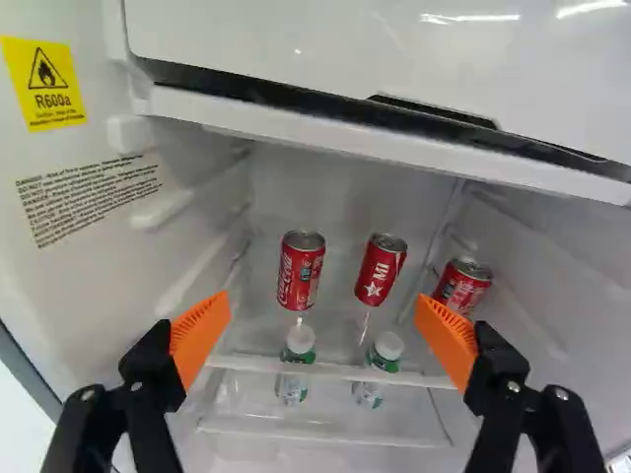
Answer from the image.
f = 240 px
By my estimate, point (401,77) is 12 centimeters from the camera.
By my estimate, point (444,433) is 39 centimeters from the camera.
By my estimate, point (446,355) is 14 centimeters from the camera.
